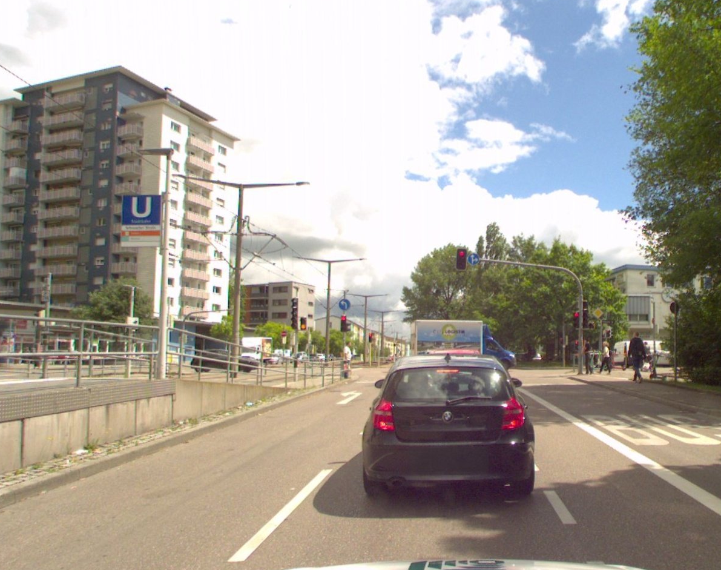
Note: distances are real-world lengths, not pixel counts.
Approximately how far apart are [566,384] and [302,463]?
1615cm

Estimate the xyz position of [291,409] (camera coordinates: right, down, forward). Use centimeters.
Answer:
(-153, 297, 1426)

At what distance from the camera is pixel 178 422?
1092 cm

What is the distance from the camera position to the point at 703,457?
6983mm

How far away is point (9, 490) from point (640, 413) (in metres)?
11.0

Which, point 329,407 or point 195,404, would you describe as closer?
point 195,404

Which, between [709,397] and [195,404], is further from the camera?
[709,397]

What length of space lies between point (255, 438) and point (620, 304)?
169 ft

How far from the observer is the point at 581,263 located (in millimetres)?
53838

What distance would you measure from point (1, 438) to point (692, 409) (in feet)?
41.4

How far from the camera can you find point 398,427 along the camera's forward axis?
5459 mm

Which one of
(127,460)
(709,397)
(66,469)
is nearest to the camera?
(66,469)

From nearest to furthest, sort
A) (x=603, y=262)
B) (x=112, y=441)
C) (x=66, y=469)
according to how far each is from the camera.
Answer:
(x=66, y=469), (x=112, y=441), (x=603, y=262)

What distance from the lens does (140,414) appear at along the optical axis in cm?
972

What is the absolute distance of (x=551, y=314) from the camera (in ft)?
210

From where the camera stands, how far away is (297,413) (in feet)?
44.0

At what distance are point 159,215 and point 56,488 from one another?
547 cm

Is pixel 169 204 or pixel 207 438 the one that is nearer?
pixel 207 438

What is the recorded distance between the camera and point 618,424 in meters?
10.2

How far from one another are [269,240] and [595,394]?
60.5 ft

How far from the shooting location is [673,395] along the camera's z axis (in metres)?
14.7

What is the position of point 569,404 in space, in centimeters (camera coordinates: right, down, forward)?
(538, 298, 1411)

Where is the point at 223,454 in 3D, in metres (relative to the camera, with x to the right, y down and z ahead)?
(-1.87, 2.38, 8.55)
